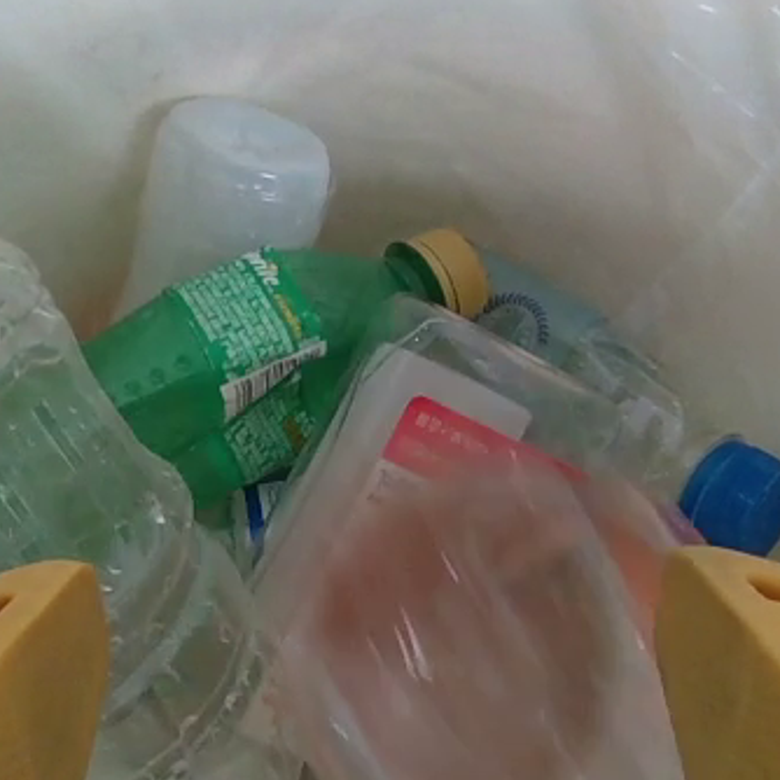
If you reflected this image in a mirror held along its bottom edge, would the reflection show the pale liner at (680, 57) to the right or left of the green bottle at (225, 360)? right
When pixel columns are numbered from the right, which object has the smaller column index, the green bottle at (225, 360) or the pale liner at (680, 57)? the pale liner
